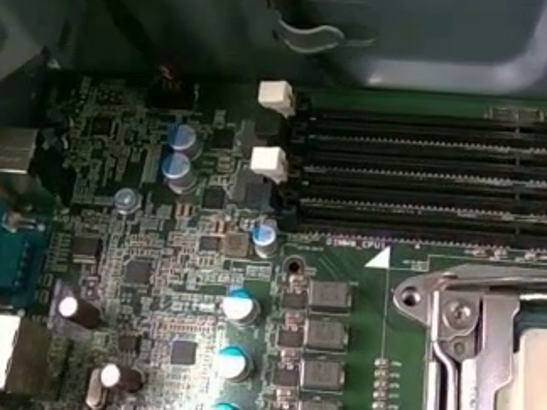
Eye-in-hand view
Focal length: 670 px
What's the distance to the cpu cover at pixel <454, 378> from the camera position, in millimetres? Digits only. 162
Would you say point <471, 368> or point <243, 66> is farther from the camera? point <243, 66>
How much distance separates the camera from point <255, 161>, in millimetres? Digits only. 176
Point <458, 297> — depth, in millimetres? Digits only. 168
